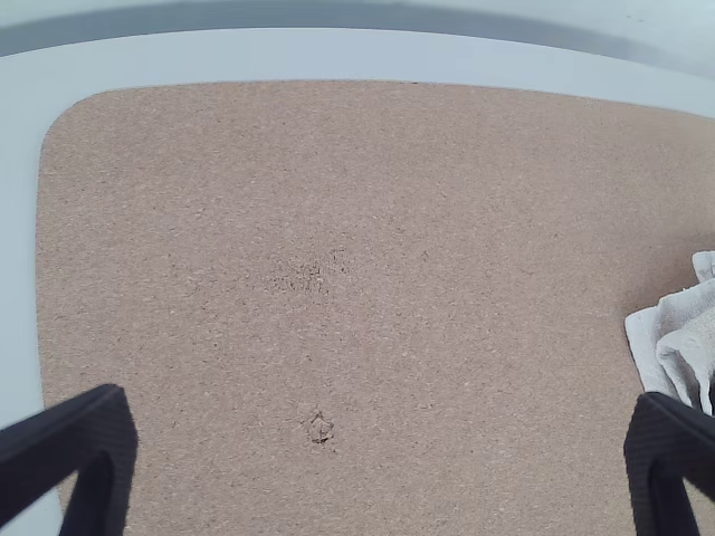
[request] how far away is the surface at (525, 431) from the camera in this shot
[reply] about 28.8 cm
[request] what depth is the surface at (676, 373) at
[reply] about 33.2 cm
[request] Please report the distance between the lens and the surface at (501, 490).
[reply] about 27.1 cm
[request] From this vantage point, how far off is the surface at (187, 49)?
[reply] about 31.6 cm
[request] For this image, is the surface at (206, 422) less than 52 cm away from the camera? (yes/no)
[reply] yes
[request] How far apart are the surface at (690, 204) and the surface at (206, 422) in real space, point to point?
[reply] about 36.4 cm
